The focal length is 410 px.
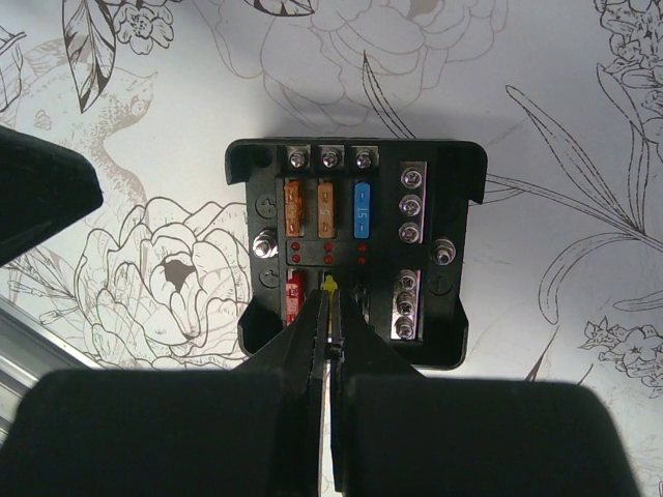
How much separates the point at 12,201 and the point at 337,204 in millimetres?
96

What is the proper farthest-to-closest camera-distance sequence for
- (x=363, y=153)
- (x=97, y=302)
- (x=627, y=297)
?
(x=97, y=302), (x=627, y=297), (x=363, y=153)

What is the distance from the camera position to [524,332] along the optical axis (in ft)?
0.60

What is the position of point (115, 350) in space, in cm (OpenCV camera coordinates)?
(-11.4, 5.2, 21.0)

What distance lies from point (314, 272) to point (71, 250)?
125 millimetres

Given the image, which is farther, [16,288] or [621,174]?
[16,288]

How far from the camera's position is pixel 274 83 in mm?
163

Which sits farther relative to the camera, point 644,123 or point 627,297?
point 627,297

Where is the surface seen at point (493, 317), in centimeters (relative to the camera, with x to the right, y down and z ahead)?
(7.2, 3.0, 18.3)

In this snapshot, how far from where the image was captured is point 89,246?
0.633 ft

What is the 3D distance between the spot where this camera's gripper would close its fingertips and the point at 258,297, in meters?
0.03

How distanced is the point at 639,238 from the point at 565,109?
63 mm

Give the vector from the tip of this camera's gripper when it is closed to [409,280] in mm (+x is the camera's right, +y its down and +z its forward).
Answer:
(34, -7, 6)

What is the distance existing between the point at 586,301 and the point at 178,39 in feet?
0.67

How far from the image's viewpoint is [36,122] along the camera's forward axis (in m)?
0.18

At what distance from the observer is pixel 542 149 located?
0.524 feet

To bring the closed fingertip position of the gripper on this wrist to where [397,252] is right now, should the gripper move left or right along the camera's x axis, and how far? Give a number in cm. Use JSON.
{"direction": "right", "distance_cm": 2.9}

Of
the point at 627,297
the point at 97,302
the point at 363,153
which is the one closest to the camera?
the point at 363,153

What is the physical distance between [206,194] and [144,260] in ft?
0.15

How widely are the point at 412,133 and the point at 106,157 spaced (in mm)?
134

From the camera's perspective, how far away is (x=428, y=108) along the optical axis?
0.523ft

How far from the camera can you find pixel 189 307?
0.20 metres

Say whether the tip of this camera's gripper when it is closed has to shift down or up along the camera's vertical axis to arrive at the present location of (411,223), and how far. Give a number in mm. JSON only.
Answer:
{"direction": "up", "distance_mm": 28}

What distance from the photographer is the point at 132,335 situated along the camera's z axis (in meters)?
0.21

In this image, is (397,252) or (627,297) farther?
(627,297)

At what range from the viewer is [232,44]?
16.0cm

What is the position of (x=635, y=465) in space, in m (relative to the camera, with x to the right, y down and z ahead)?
(0.148, 0.106, 0.198)
